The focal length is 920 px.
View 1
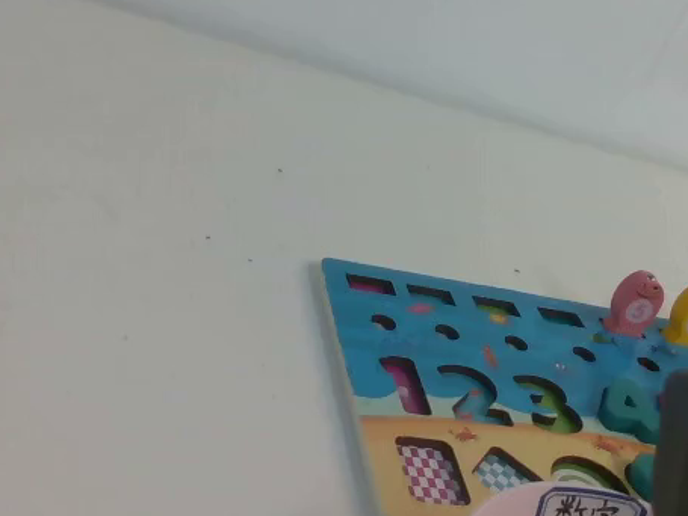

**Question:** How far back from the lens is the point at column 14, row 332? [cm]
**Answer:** 36.8 centimetres

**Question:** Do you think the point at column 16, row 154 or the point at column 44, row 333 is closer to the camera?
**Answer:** the point at column 44, row 333

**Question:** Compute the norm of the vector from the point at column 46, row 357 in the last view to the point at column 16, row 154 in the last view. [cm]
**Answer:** 17.0 centimetres

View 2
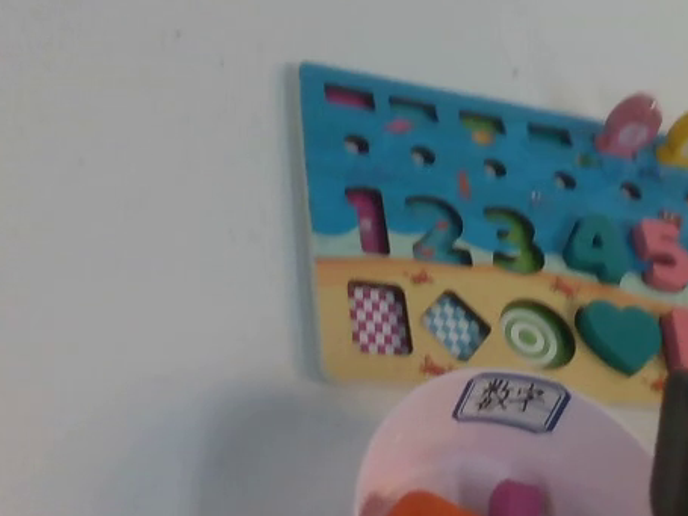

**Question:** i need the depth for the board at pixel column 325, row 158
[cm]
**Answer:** 41.4 centimetres

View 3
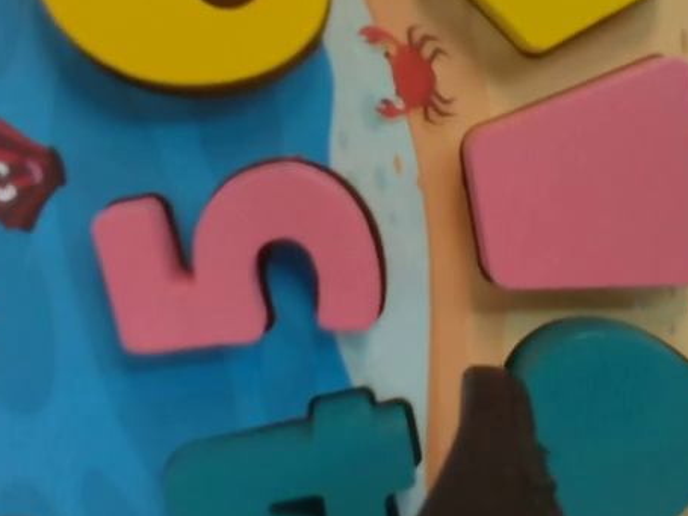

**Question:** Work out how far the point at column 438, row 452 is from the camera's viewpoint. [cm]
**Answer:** 14.0 centimetres

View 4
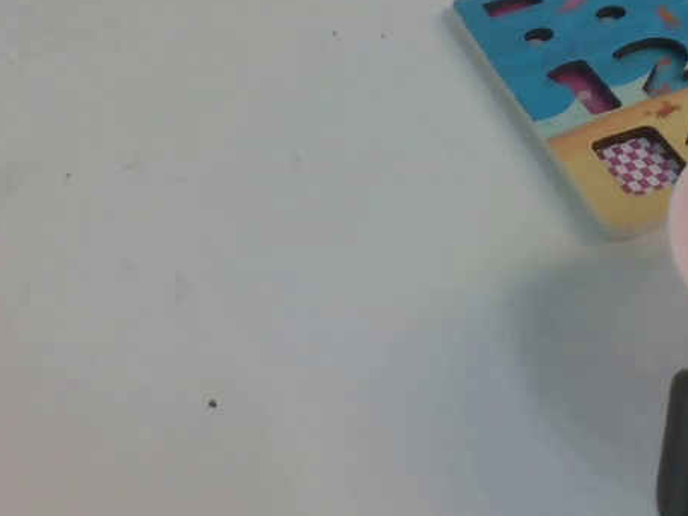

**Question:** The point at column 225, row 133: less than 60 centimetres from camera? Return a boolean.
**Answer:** true

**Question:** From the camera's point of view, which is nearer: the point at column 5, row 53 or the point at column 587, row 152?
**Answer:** the point at column 587, row 152

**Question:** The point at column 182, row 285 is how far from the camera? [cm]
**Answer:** 33.5 centimetres

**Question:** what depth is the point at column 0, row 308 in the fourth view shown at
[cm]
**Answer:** 34.7 centimetres

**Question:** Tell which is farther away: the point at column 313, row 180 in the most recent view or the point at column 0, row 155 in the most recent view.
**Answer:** the point at column 0, row 155 in the most recent view

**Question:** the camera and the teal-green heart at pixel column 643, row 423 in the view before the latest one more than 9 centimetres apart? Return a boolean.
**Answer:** true

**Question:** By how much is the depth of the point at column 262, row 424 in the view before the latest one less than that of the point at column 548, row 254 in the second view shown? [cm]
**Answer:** 28.2 centimetres

